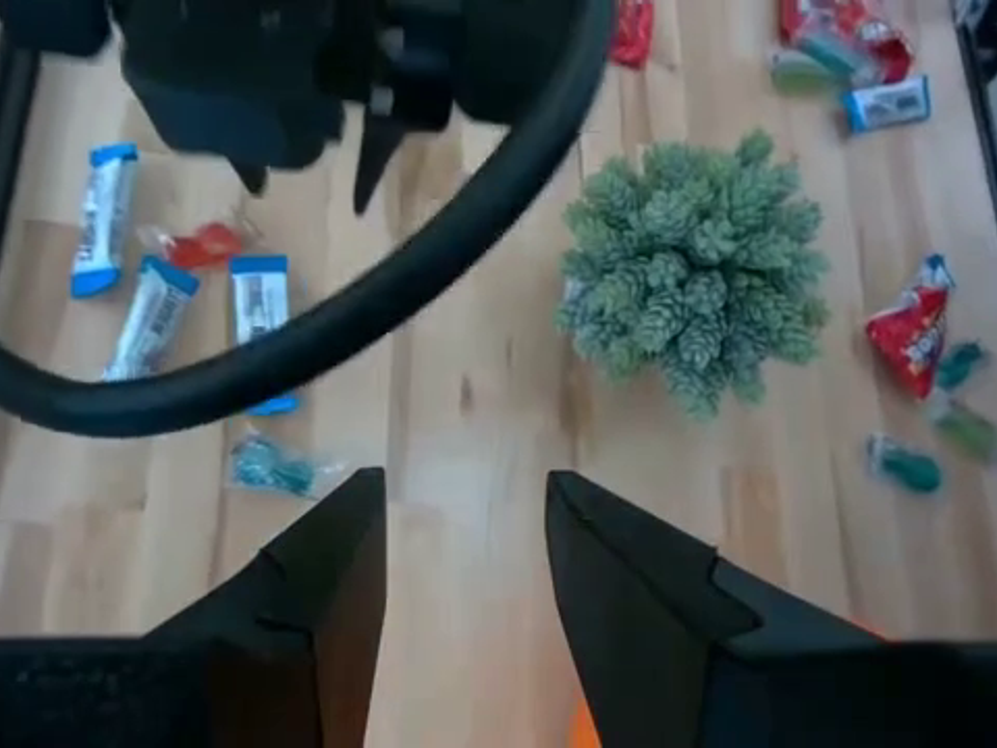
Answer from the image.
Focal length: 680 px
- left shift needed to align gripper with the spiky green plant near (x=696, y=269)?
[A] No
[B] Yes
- [A] No
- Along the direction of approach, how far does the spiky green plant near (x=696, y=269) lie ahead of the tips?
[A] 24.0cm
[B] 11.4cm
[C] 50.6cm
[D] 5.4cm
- [A] 24.0cm
